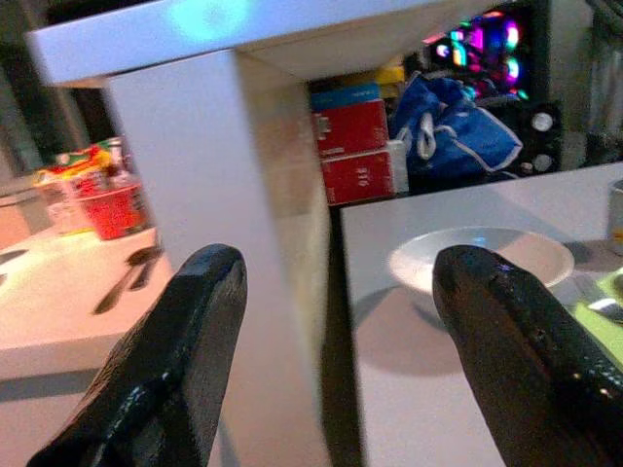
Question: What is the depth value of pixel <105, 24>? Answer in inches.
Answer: 10.0 inches.

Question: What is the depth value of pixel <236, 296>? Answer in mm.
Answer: 96 millimeters.

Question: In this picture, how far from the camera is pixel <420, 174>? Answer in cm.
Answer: 105.1 centimeters.

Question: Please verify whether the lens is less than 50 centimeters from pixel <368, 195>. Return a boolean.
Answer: False

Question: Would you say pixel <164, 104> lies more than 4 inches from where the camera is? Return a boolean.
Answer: True

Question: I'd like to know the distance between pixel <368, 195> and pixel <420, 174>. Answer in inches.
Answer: 6.2 inches.

